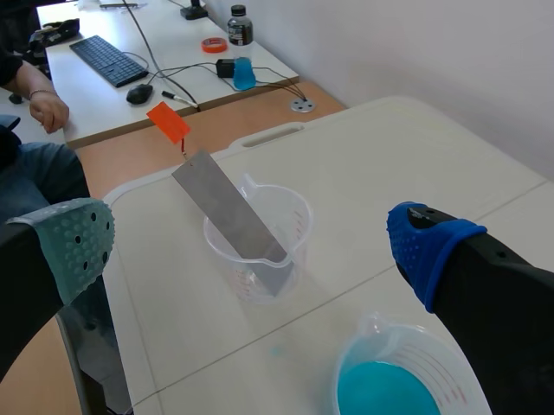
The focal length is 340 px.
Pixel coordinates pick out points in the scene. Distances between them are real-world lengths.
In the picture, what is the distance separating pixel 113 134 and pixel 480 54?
2.804 ft

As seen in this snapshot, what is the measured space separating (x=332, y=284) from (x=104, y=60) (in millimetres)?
1145

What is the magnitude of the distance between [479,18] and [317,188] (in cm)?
43.5

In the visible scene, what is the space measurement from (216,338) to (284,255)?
0.102 meters

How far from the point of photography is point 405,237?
0.101 m

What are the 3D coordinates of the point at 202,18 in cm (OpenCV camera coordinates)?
(-33.1, -78.2, 139.9)

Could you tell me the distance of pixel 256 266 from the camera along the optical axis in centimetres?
26.8

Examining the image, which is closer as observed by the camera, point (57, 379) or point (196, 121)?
point (57, 379)

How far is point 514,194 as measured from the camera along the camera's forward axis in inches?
16.96

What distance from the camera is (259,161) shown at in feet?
1.555

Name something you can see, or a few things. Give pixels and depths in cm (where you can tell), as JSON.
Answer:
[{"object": "plate", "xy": [227, 210], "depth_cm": 31.3}, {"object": "desk", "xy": [102, 108], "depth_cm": 94.8}, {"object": "blue beaker", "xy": [394, 384]}]

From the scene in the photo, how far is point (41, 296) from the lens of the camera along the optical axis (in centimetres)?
8.3

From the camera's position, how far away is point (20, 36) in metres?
1.898

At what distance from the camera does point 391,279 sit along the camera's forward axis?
13.88 inches

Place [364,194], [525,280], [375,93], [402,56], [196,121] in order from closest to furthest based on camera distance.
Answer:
[525,280] < [364,194] < [402,56] < [375,93] < [196,121]

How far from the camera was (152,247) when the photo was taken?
1.257ft

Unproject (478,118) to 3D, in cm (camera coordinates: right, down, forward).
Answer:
(37.6, -16.7, 64.4)

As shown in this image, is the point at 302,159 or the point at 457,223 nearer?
the point at 457,223
